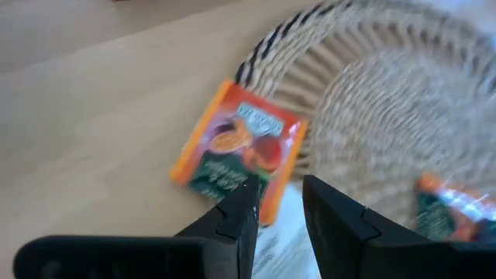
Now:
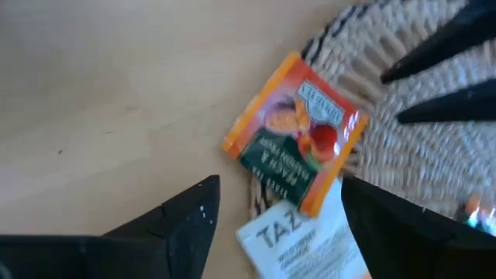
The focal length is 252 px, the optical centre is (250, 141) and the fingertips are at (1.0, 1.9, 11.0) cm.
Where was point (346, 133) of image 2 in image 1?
[289, 140]
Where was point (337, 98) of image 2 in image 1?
[275, 111]
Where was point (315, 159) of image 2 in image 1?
[263, 169]
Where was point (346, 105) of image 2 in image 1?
[284, 115]
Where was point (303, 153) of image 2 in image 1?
[250, 166]
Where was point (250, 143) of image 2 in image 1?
[198, 168]
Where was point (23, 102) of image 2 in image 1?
out of view
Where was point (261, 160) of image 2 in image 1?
[210, 181]
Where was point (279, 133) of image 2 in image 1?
[224, 153]
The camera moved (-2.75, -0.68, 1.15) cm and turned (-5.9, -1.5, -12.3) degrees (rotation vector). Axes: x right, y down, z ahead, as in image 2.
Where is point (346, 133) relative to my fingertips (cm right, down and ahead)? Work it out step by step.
Match in image 1: (289, 140)
Lens distortion: small
Without the rotation = (289, 140) rotated by (5.9, 1.5, 12.3) degrees = (298, 123)
Shift in x = 298 - 346 = -48 px
Pixels from centre = 298 - 250 = 48 px
Depth = (focal length * move right - pixels from centre * move ahead) / shift = (252 * (-2.75) - 48 * 1.15) / (-48) = (-693 - 55.2) / (-48) = -748.2 / (-48) = 15.6 cm
Right of the camera = (x - centre x) * depth / focal length = (346 - 250) * 15.6 / 252 = 5.9 cm
Down from the camera = (y - centre y) * depth / focal length = (133 - 141) * 15.6 / 252 = -0.5 cm
Offset = (right, down, depth) - fingertips = (5.9, -0.5, 15.6) - (1.0, 1.9, 11.0) = (4.9, -2.4, 4.6) cm
Would the fingertips close on that exact spot? no
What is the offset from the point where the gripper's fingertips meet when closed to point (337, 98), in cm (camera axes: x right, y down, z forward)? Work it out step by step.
Match in image 1: (275, 111)
Lens distortion: small
Without the rotation = (275, 111) rotated by (5.9, 1.5, 12.3) degrees = (291, 91)
Shift in x = 291 - 337 = -46 px
Pixels from centre = 291 - 250 = 41 px
Depth = (focal length * move right - pixels from centre * move ahead) / shift = (252 * (-2.75) - 41 * 1.15) / (-46) = (-693 - 47.15) / (-46) = -740.15 / (-46) = 16.1 cm
Right of the camera = (x - centre x) * depth / focal length = (337 - 250) * 16.1 / 252 = 5.6 cm
Down from the camera = (y - centre y) * depth / focal length = (98 - 141) * 16.1 / 252 = -2.7 cm
Offset = (right, down, depth) - fingertips = (5.6, -2.7, 16.1) - (1.0, 1.9, 11.0) = (4.6, -4.6, 5.1) cm
Would the fingertips close on that exact spot? no
